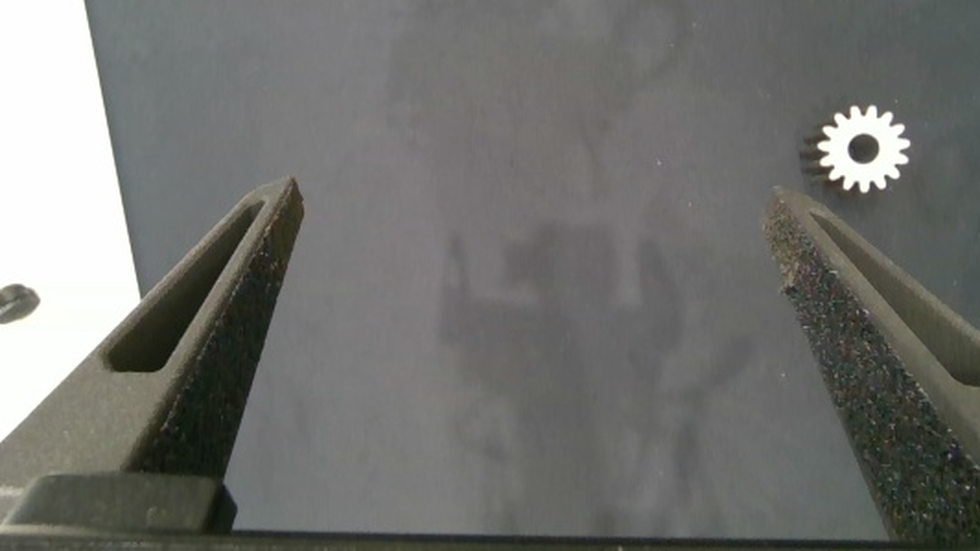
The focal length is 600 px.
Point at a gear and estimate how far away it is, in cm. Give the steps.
Position in the image: (861, 129)
Edge pixels: (834, 179), (893, 120)
Span in the image = sqrt((893 - 834)^2 + (179 - 120)^2) = 83 px
Physical span: about 4.0 cm
Distance = focal length * physical span / span in the image = 600 * 4.0 / 83 = 28.9 cm
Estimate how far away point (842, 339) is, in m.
0.097
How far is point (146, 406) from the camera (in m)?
0.072
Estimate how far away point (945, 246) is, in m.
0.313
